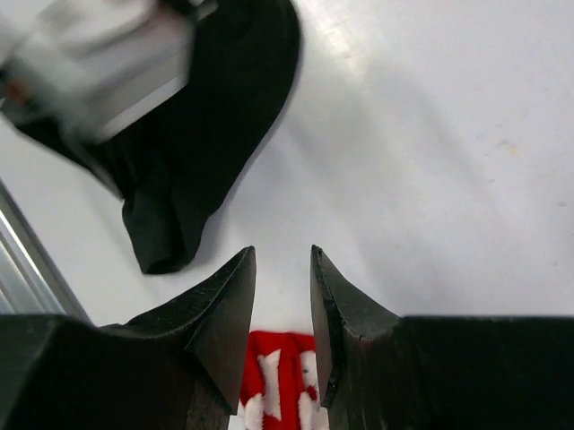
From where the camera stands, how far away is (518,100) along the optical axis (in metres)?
0.210

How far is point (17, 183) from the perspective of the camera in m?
0.292

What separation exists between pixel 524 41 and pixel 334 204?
14.8 centimetres

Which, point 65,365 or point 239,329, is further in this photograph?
point 239,329

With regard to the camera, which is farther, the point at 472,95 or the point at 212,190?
the point at 212,190

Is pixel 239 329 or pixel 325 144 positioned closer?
pixel 239 329

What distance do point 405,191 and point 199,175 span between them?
5.58 inches

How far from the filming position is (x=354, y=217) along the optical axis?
23.9 cm

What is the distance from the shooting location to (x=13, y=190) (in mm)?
294

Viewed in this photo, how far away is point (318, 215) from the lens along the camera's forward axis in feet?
0.801

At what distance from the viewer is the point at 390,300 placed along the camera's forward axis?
0.241m

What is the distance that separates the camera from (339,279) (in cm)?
10.7

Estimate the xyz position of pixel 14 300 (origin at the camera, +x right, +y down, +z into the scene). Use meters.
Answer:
(-0.245, 0.077, 0.305)

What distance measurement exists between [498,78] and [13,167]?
0.368 meters

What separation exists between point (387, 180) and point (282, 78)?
3.82 inches

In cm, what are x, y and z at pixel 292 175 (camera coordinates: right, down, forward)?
(-0.1, -2.6, 24.4)

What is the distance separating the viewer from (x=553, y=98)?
8.11 inches

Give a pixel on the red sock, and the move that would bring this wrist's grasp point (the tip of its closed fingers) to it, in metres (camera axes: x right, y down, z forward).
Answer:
(280, 386), offset (-0.005, 0.107, 0.105)
